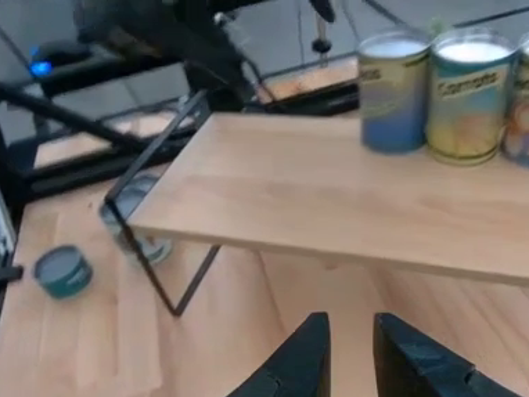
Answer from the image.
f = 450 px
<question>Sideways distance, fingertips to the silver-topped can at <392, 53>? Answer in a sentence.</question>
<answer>The lateral offset of the silver-topped can at <392, 53> from the gripper fingertips is 55 mm to the right.</answer>
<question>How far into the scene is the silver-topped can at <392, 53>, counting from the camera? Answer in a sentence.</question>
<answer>In camera coordinates, the silver-topped can at <392, 53> has a depth of 374 mm.</answer>
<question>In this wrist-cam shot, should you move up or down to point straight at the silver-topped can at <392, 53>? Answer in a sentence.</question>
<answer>To face the silver-topped can at <392, 53> head-on, the arm should shift in its camera frame up.</answer>
